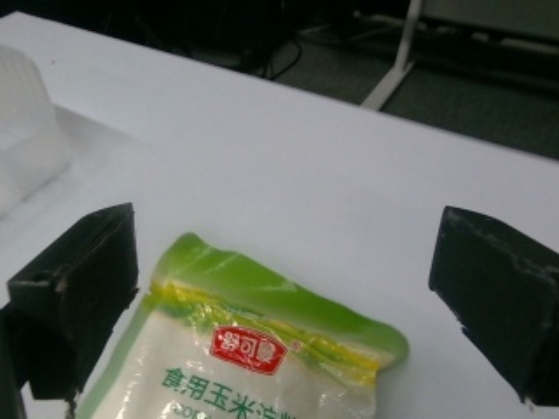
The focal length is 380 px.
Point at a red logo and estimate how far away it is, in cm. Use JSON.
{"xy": [245, 346], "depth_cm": 19.9}
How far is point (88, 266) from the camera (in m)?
0.064
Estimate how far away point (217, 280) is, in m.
0.230
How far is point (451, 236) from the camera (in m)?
0.086
